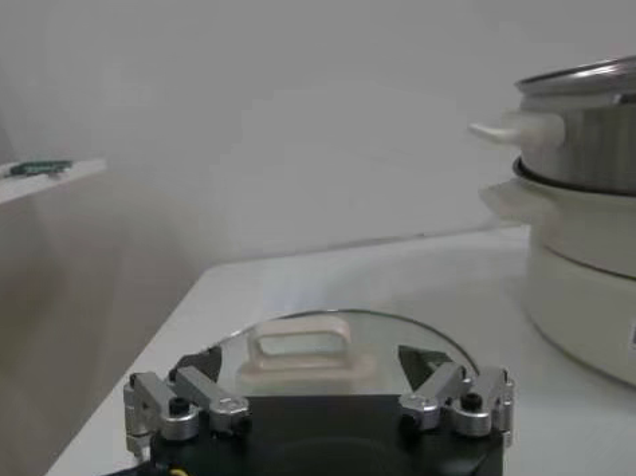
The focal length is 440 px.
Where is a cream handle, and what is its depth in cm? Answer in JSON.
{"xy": [530, 130], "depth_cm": 30.8}
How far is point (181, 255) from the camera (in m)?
0.76
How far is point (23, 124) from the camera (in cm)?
71.8
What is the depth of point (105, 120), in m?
0.70
